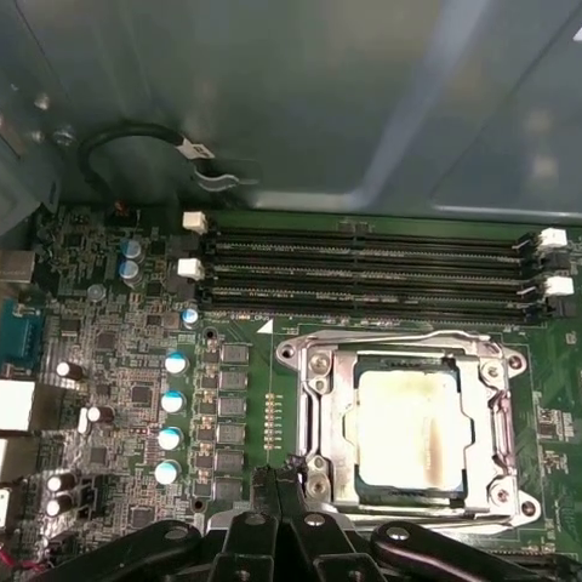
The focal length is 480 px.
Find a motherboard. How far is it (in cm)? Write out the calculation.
Position in the image: (198, 346)
Endpoints: (313, 500), (315, 215)
Size in pixels = √((315 − 313)² + (500 − 215)²) = 285 px
Actual size ≈ 11.8 cm
Distance from the camera = focal length × actual size ÷ size in pixels = 480 × 11.8 ÷ 285 = 19.9 cm
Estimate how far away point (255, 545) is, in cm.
9.3
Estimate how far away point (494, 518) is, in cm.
18.1
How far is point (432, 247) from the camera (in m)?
0.21
